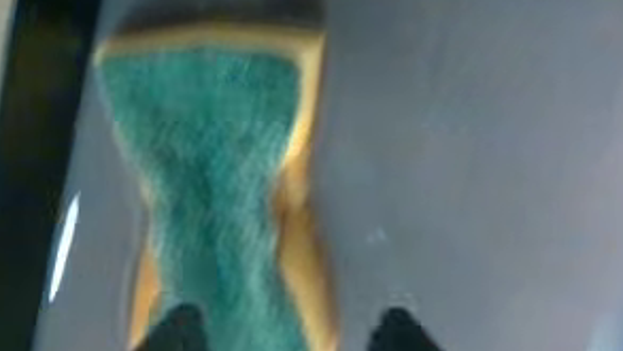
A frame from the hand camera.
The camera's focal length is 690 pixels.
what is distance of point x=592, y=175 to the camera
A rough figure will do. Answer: approx. 19 cm
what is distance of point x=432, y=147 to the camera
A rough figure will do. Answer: approx. 19 cm
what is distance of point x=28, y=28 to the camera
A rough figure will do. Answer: approx. 15 cm
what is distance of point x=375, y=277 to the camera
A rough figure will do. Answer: approx. 20 cm
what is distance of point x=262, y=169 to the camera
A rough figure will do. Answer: approx. 16 cm
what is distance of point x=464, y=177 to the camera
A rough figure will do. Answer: approx. 19 cm
